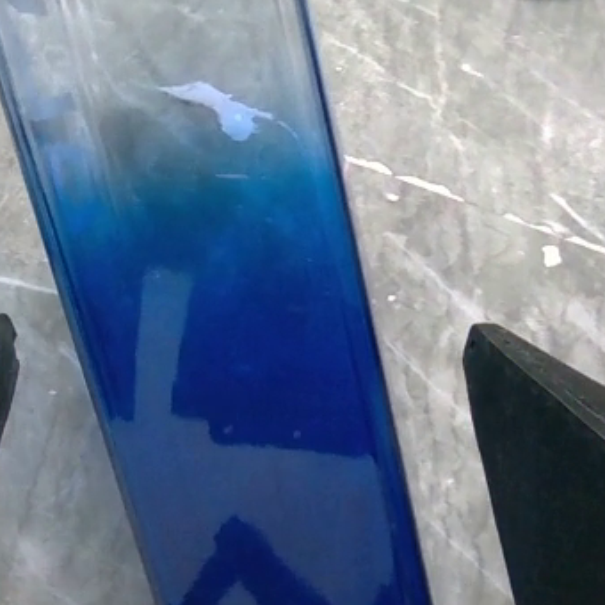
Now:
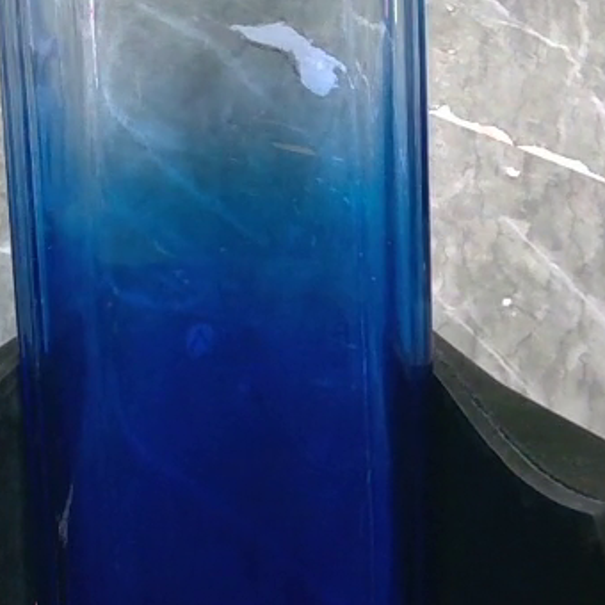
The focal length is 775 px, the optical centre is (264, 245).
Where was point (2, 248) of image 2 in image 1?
out of view
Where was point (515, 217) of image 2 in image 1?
[395, 232]
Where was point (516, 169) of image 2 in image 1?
[395, 195]
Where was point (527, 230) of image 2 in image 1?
[405, 241]
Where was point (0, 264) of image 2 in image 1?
out of view
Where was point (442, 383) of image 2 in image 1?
on the gripper
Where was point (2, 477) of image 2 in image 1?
on the gripper
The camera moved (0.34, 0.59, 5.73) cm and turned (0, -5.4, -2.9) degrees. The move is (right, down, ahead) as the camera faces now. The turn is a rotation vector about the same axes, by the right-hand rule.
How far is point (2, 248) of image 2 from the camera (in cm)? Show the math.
Match in image 1: out of view, so can't triangulate
Depth by eye: about 21.3 cm
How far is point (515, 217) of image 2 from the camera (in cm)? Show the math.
Match in image 1: (395, 232)
Lens distortion: small
Corrected for the turn = (395, 232) rotated by (0, 5.4, 2.9) degrees = (472, 240)
Parallax in x = 472 - 515 = -43 px
Pixels from centre = 472 - 264 = 208 px
Depth = (focal length * move right - pixels from centre * move ahead) / parallax = (775 * 0.34 - 208 * 5.73) / (-43) = (263.5 - 1191.84) / (-43) = -928.34 / (-43) = 21.6 cm
